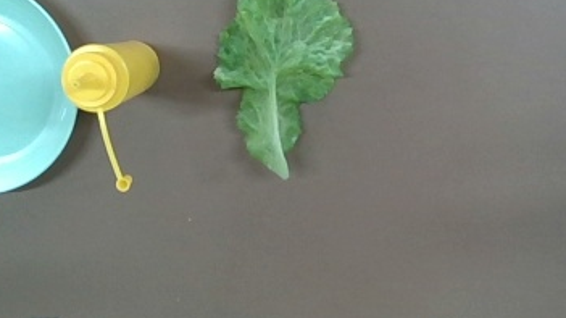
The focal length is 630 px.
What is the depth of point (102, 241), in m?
0.602
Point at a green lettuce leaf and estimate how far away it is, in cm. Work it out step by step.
Location: (284, 47)
Edge pixels: (219, 41), (323, 97)
Size in pixels = sqrt((323 - 219)**2 + (97 - 41)**2) = 118 px
Actual size ~ 10.7 cm
Depth = focal length * actual size / size in pixels = 630 * 10.7 / 118 = 57.1 cm
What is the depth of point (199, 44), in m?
0.573
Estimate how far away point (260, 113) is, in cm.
56.0
